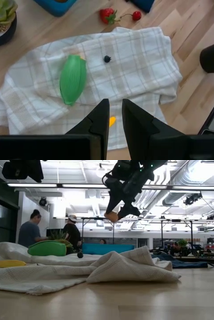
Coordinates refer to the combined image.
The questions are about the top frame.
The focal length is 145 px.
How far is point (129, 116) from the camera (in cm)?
8.6
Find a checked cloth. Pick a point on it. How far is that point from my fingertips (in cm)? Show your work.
Where the fingertips would meet: at (118, 106), depth ~ 11.0 cm
Checked cloth: at (139, 71), depth ~ 35.1 cm
Ahead = object depth - fingertip depth = 35.1 - 11.0 = 24.1 cm
Right of the fingertips ~ 7.5 cm
Down from the fingertips ~ -4.2 cm
Straight-line distance = sqrt(ahead**2 + right**2 + down**2) = sqrt(24.1**2 + 7.5**2 + (-4.2)**2) = 25.6 cm
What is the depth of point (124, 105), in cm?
9.7
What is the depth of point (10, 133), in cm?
23.4
